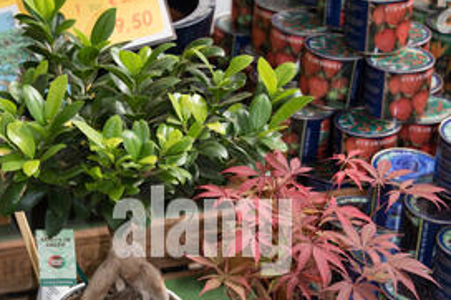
Estimate how far from the lens the exposed bonsai root @ (123,280) is. -> 1.47 metres
Guess how far the tin lid @ (403,60) is from the lens. -> 1.69 metres
How far from the camera would you say pixel (57,45) is? -> 1.38 metres
